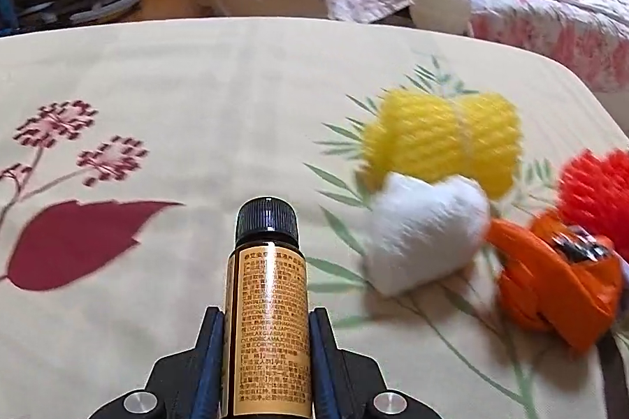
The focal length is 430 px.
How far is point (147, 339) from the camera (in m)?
0.151
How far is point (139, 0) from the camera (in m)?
2.132
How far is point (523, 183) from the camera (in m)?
0.216
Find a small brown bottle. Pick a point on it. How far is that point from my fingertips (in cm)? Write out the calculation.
Where the fingertips would meet: pixel (267, 329), depth ≈ 13.1 cm
Small brown bottle: pixel (266, 324), depth ≈ 10.3 cm
Ahead = object depth - fingertip depth = 10.3 - 13.1 = -2.8 cm
Right of the fingertips ≈ 0.0 cm
Down from the fingertips ≈ -0.9 cm
Straight-line distance = √(ahead² + right² + down²) = √((-2.8)² + 0.0² + (-0.9)²) = 2.9 cm
